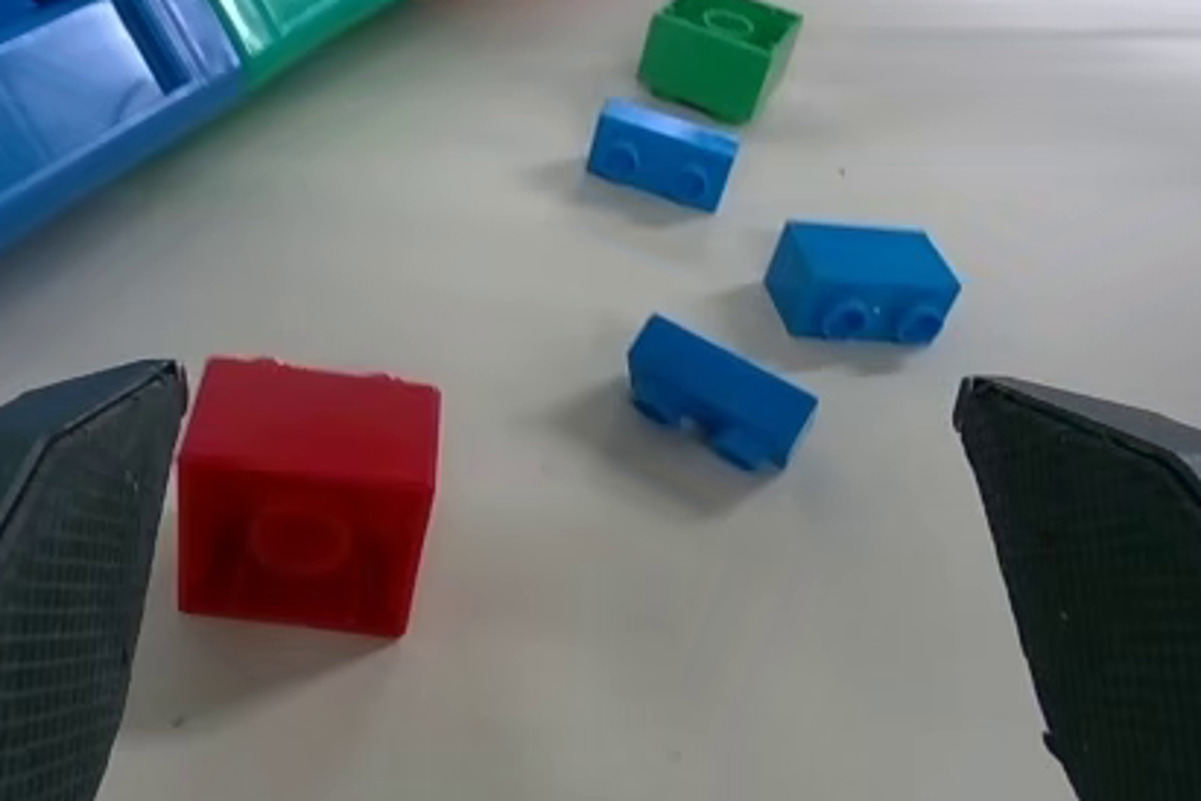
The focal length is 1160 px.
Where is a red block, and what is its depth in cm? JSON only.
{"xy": [305, 495], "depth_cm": 14.0}
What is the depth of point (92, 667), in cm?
7.9
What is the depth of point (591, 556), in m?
0.17
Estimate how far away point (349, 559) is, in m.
0.15
